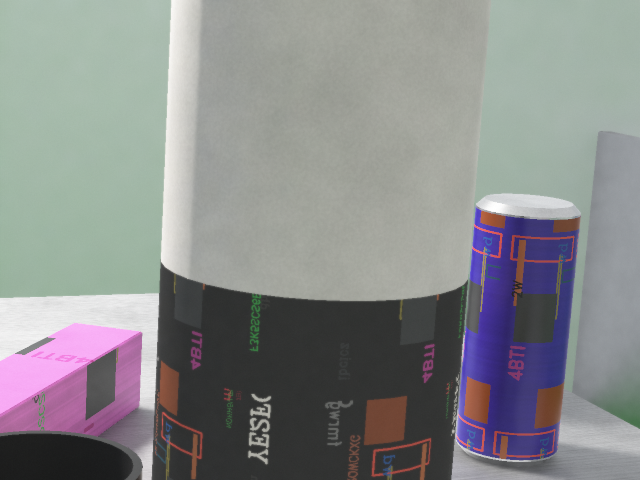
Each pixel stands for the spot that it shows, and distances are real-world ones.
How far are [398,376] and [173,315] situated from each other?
6.3 centimetres

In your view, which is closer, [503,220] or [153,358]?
[503,220]

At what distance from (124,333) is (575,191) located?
270.3 cm

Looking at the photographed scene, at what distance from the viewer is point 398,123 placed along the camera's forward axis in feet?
1.108

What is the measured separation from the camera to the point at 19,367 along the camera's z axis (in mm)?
652

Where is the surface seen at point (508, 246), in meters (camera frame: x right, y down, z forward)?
(0.093, 0.003, 0.661)

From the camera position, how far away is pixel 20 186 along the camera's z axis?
3.159 metres

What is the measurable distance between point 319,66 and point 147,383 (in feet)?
1.583

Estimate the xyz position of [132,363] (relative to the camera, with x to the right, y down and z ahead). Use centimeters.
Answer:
(-10.1, 6.7, 72.4)

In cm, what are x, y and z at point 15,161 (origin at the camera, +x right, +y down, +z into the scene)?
(-71.5, -18.4, 314.6)

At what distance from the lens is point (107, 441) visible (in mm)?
453

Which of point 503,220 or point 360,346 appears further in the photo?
point 503,220

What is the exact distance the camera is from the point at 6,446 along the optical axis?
17.86 inches

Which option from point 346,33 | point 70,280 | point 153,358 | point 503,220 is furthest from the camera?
point 70,280

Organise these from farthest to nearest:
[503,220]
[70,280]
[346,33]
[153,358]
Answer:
[70,280] > [153,358] > [503,220] > [346,33]

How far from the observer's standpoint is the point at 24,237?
125.29 inches

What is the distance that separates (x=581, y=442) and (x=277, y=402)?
41.6cm

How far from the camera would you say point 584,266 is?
11.022 ft

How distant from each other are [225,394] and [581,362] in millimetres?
3115

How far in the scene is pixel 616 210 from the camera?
3231 mm

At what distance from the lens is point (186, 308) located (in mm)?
358

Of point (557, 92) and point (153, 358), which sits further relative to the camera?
point (557, 92)

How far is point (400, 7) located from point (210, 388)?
0.364ft
